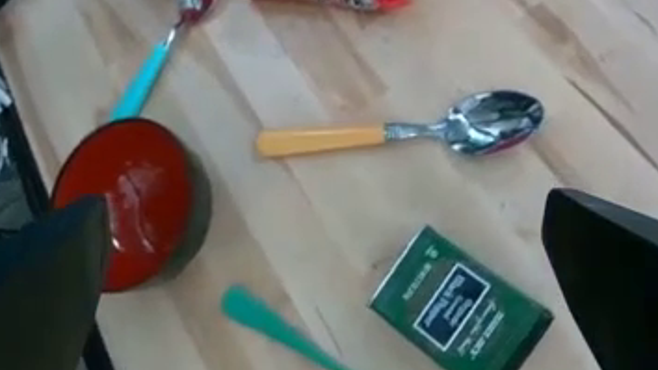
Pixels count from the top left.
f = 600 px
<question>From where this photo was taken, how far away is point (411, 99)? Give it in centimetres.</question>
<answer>Around 40.4 centimetres.</answer>
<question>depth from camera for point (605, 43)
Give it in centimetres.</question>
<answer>It's 37.2 centimetres away.</answer>
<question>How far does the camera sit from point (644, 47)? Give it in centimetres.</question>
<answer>I'd estimate 36.4 centimetres.</answer>
